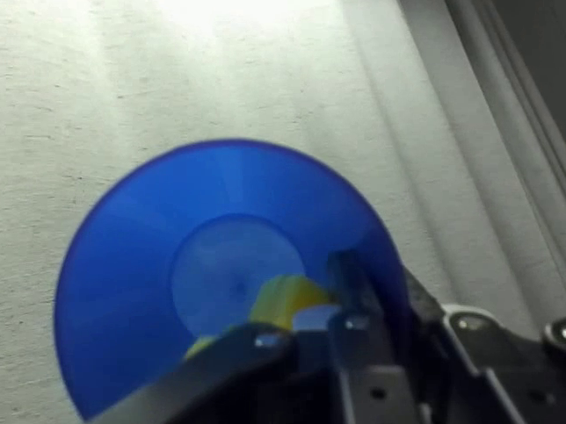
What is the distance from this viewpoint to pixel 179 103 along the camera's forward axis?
1.503m

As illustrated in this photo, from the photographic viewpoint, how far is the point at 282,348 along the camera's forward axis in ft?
0.385

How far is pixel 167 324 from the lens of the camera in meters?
0.170

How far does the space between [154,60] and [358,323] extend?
4.824ft

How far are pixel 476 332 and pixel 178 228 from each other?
3.19 inches

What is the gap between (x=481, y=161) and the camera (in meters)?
2.241

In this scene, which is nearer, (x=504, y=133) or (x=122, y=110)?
(x=122, y=110)

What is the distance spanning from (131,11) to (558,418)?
5.179 feet

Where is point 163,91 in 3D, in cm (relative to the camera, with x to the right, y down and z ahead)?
(-27.9, -28.0, 148.4)

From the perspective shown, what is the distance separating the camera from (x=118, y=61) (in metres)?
1.443

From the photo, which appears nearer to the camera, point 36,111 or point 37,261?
point 37,261

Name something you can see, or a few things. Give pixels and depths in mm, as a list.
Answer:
- cup [147, 246]: 169 mm

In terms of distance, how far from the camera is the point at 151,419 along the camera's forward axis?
0.097 meters

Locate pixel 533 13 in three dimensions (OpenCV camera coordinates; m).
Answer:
(1.198, -0.954, 3.170)

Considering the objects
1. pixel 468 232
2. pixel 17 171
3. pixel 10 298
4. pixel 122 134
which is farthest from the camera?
pixel 468 232

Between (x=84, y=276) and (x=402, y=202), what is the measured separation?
1.695 meters

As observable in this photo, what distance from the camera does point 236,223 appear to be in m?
0.173

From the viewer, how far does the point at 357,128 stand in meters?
1.843
